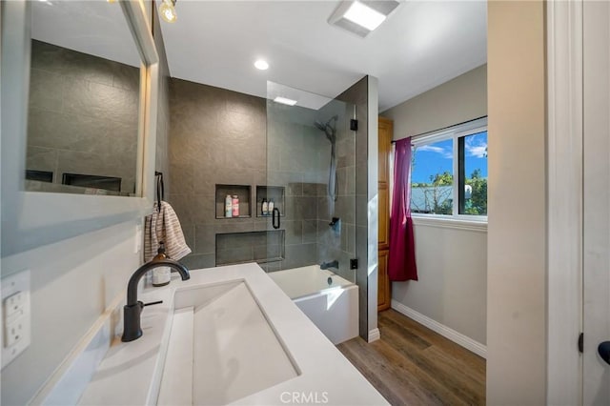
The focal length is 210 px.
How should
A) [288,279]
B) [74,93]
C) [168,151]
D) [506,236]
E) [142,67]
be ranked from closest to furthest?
[74,93] < [506,236] < [142,67] < [168,151] < [288,279]

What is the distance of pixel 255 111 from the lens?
2.54 metres

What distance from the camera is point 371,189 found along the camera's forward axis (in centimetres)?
207

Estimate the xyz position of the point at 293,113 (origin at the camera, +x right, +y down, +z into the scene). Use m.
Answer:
(-0.14, -1.04, 2.45)

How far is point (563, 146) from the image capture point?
0.61 metres

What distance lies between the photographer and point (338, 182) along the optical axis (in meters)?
2.42

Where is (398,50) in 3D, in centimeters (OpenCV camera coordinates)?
(75, -122, 168)

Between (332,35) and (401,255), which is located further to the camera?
(401,255)

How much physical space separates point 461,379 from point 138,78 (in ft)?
8.76

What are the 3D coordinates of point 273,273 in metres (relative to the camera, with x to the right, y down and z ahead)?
(-0.37, 0.82, 2.47)

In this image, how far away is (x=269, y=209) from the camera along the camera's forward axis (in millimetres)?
2613

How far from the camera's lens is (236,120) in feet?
8.01

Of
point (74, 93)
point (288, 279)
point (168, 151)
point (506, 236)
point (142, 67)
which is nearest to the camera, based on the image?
point (74, 93)

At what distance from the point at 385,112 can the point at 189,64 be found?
7.43 ft

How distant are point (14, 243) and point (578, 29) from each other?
1.33m

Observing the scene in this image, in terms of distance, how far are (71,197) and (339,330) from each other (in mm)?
2172

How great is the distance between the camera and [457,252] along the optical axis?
197 centimetres

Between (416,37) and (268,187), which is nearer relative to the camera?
(416,37)

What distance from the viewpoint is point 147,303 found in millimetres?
980

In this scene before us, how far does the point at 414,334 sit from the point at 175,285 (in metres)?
2.20

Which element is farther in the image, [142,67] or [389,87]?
[389,87]

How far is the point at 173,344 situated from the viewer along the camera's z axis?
0.89m

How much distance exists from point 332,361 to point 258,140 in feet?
7.75
